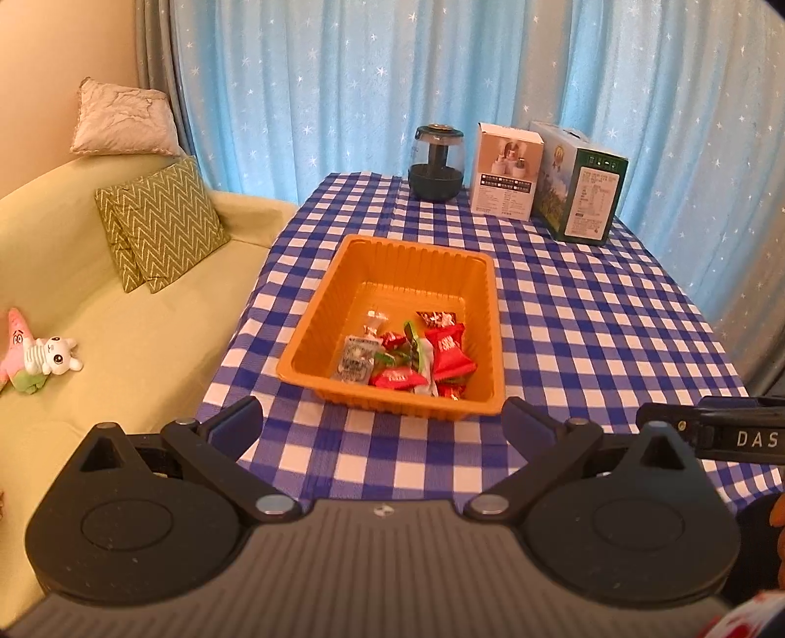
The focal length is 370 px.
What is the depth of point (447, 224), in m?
0.712
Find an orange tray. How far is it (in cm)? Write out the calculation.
Pixel: (314, 324)
Opposite edges: (303, 313), (501, 342)
Size in the image = sqrt((501 - 303)^2 + (342 - 313)^2) = 200 px
Real size: about 21.6 cm
Depth = focal length * real size / size in the image = 370 * 21.6 / 200 = 40.0 cm
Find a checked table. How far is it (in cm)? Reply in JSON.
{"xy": [589, 314], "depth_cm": 51.4}
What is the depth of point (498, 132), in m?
0.662
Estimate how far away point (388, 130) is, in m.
1.018
